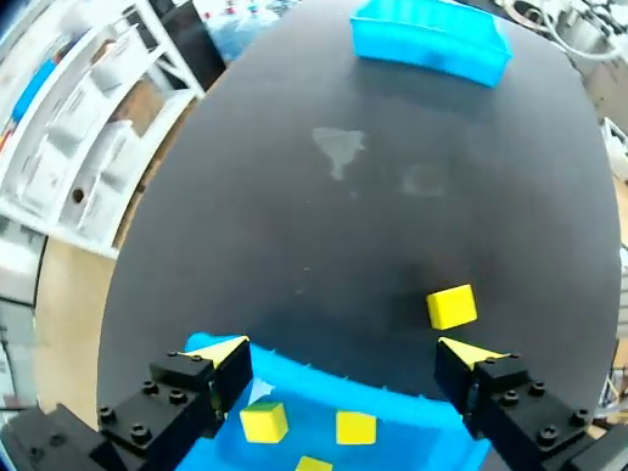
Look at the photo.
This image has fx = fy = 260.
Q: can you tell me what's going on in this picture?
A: a two-fingered gripper is over a dark table with a blue bin holding yellow cubes, another cube out on the table, a second blue bin at the far end and white shelving off to the left.
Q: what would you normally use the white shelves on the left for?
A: they're for storing and organizing things.
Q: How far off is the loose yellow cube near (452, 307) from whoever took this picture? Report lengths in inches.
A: 6.8 inches
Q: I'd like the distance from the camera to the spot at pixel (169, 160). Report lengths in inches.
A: 12.6 inches
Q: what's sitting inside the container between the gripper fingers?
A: there are some yellow cubes in the blue container.
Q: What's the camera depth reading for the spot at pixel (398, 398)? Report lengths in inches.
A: 5.9 inches
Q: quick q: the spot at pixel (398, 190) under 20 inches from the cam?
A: yes
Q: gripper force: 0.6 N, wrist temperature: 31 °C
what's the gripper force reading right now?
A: 0.6 N
